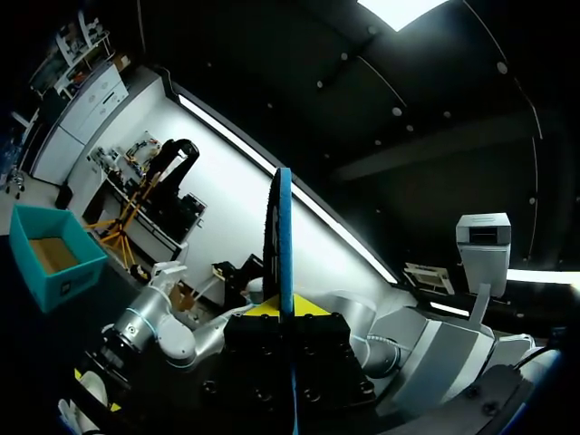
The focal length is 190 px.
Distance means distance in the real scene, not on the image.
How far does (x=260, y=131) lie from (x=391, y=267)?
3.817m

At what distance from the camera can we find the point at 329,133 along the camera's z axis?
8.705ft

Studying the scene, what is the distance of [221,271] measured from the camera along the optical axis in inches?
97.70

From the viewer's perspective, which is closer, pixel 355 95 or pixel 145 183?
pixel 355 95

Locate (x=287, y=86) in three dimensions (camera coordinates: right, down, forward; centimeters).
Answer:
(-1.2, -194.9, 226.1)

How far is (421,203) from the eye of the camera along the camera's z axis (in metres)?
2.444

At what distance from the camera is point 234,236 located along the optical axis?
9.894ft

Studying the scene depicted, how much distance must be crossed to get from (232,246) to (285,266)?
3.055 meters

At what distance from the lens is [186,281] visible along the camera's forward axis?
2.665 metres

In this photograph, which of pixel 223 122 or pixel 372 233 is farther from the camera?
pixel 372 233

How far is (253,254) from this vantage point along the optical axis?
3053 mm

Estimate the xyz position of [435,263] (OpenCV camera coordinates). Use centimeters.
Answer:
(254.2, 71.5, 254.6)

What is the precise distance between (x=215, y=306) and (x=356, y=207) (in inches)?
123.15

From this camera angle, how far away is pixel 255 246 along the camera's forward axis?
123.77 inches

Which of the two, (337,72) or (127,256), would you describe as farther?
(127,256)

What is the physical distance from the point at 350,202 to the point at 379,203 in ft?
1.822

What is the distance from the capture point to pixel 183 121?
8.916 feet

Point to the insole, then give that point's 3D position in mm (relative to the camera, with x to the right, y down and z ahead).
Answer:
[284, 236], at (-2, 7, 100)
